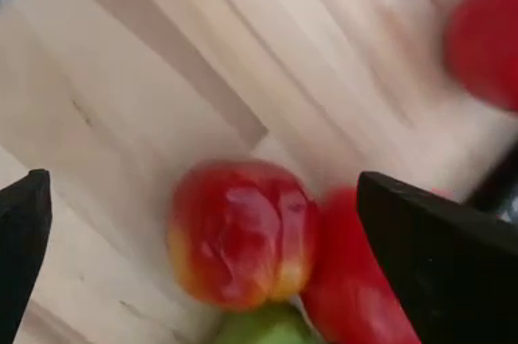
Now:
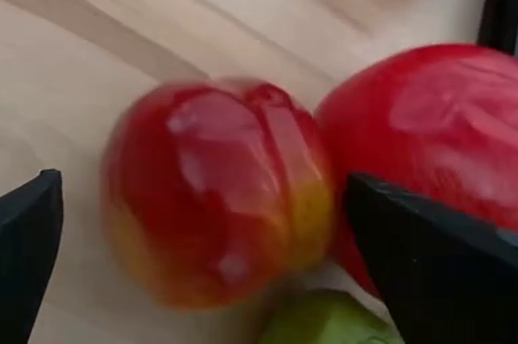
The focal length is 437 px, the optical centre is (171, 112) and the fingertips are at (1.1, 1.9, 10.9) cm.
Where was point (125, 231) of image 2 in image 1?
[177, 244]
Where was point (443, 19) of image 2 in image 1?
[481, 130]
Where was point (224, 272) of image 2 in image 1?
[224, 293]
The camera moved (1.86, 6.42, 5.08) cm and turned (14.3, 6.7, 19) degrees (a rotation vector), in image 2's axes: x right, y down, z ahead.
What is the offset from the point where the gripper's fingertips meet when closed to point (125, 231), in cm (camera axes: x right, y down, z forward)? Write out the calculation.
In image 1: (177, 244)
Lens distortion: small
With the camera's turn undone = (177, 244) rotated by (-14.3, -6.7, -19) degrees = (191, 372)
Disparity in y = 372 − 231 = 141 px
Pixels from centre = 372 − 112 = 260 px
Depth = (focal length × move down − pixels from centre × move ahead) / disparity = (437 × 6.42 − 260 × 5.08) / 141 = (2805.54 − 1320.8) / 141 = 1484.74 / 141 = 10.5 cm
Right of the camera = (x − centre x) × depth / focal length = (125 − 171) × 10.5 / 437 = -1.1 cm
Down from the camera = (y − centre y) × depth / focal length = (231 − 112) × 10.5 / 437 = 2.9 cm
From the fingertips = (right, down, depth) − fingertips = (-1.1, 2.9, 10.5) − (1.1, 1.9, 10.9) = (-2.2, 1.0, -0.4) cm
Between the fingers? maybe
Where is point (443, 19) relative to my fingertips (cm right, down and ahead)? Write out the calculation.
In image 1: (481, 130)
Lens distortion: small
With the camera's turn undone = (481, 130) rotated by (-14.3, -6.7, -19) degrees = (421, 145)
Disparity in y = 145 − 19 = 126 px
Pixels from centre = 145 − 112 = 33 px
Depth = (focal length × move down − pixels from centre × move ahead) / disparity = (437 × 6.42 − 33 × 5.08) / 126 = (2805.54 − 167.64) / 126 = 2637.9 / 126 = 20.9 cm
Right of the camera = (x − centre x) × depth / focal length = (443 − 171) × 20.9 / 437 = 13.0 cm
Down from the camera = (y − centre y) × depth / focal length = (19 − 112) × 20.9 / 437 = -4.4 cm
From the fingertips = (right, down, depth) − fingertips = (13.0, -4.4, 20.9) − (1.1, 1.9, 10.9) = (11.9, -6.3, 10.0) cm
Between the fingers? no
